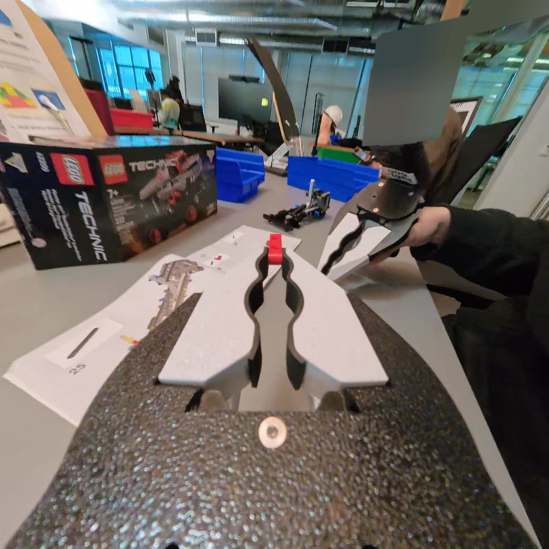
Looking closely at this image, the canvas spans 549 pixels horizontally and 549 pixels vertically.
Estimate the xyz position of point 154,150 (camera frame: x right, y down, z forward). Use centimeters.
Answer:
(-16.5, -17.1, 31.7)

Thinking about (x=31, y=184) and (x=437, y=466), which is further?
(x=31, y=184)

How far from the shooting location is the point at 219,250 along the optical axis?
374mm

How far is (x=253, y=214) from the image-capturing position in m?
0.545

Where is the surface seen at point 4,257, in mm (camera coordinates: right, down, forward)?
(-348, -22, 296)

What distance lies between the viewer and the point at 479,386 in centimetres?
21.9

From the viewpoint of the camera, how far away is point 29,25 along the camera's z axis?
31.8cm

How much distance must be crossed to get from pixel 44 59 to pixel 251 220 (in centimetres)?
38.2

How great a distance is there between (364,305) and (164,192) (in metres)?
0.362

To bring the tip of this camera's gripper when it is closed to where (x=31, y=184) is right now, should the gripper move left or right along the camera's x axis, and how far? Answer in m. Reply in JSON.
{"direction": "left", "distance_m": 0.254}

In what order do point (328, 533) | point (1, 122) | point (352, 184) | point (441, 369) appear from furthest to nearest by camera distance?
point (352, 184)
point (1, 122)
point (441, 369)
point (328, 533)

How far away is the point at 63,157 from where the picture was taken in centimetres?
23.8

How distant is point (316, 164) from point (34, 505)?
879mm

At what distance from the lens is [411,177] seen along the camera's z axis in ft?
0.854

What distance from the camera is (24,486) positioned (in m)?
0.126

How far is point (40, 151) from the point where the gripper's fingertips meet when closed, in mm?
270

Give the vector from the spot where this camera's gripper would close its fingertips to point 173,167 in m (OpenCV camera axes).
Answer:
(-0.158, -0.152, 0.206)

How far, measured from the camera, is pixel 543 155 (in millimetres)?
2717

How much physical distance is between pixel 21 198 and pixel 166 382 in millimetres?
317

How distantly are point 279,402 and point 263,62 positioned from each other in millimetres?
1386

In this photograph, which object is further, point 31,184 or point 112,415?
point 31,184

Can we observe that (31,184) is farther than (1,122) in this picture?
No

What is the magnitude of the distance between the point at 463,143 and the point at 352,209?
1368 mm

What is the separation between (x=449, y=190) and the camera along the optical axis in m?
1.058

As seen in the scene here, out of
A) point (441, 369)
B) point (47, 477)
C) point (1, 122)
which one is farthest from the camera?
point (1, 122)

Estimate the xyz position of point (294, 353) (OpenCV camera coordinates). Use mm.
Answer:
(6, 25, 72)

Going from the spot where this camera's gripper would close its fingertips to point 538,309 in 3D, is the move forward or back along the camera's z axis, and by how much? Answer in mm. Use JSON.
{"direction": "forward", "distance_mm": 55}
